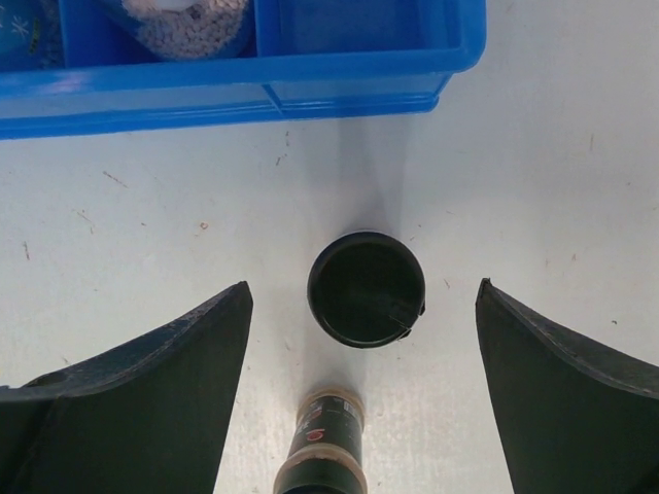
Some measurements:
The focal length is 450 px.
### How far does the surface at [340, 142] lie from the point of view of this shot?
25.3 cm

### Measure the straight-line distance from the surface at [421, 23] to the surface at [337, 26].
4.7 cm

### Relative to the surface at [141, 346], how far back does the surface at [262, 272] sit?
16.5 cm

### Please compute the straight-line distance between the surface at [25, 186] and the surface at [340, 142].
18.3 cm

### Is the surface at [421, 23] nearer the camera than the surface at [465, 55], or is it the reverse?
the surface at [465, 55]

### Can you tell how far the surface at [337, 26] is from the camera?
24.6 cm

